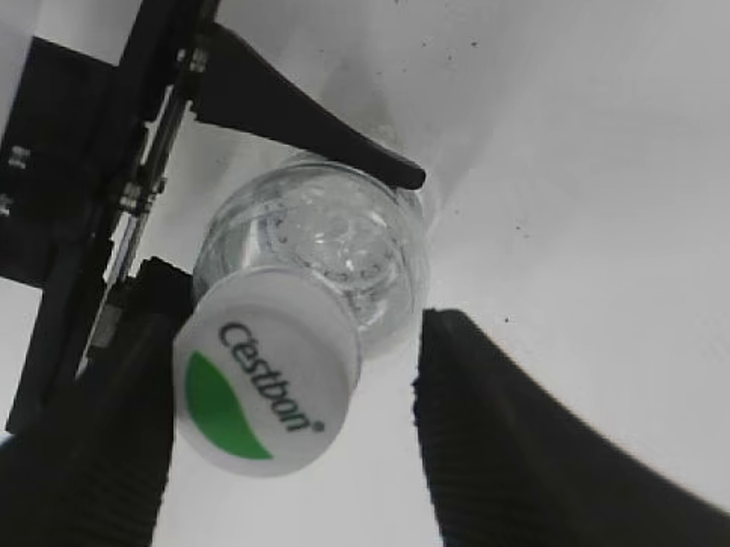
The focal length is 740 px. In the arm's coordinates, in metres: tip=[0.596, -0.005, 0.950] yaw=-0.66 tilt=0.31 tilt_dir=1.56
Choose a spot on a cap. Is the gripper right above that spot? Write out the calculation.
Cap: at (266, 392)
Where the gripper would land: (296, 368)
Offset right in the picture ≈ -0.004 m
Offset up in the picture ≈ 0.000 m
Picture right, in the arm's axes = (cos(yaw), sin(yaw)) = (cos(-0.66), sin(-0.66)) = (0.790, -0.613)
Picture up, in the arm's axes = (-sin(yaw), cos(yaw)) = (0.613, 0.790)
Move = offset right × picture right + offset up × picture up = -0.004 × (0.790, -0.613) + 0.000 × (0.613, 0.790) = (-0.003, 0.002) m
Goal = tip + move = (0.596, -0.005) + (-0.003, 0.002) = (0.593, -0.003) m
Distance to move = √((-0.003)² + 0.002²) = 0.004 m
Lined up (within 0.02 m)? 0.004 < 0.02, so yes
